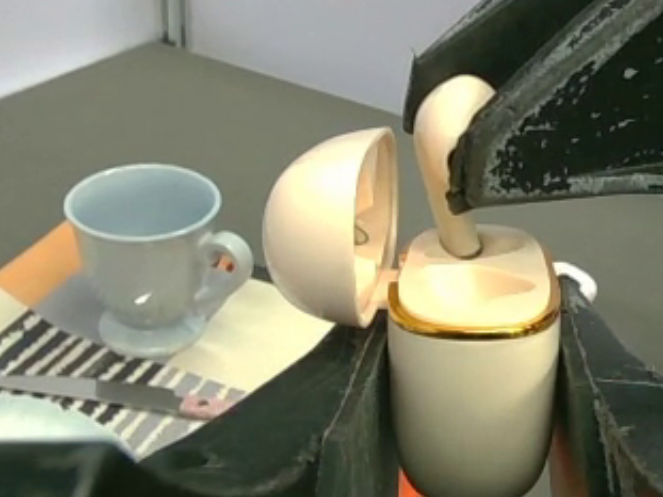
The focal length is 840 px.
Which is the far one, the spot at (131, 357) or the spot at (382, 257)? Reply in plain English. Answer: The spot at (131, 357) is farther.
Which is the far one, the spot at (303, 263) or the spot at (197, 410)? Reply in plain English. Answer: The spot at (197, 410) is farther.
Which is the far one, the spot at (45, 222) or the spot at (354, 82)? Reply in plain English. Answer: The spot at (354, 82) is farther.
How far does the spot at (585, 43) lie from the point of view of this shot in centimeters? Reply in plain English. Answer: 11.1 cm from the camera.
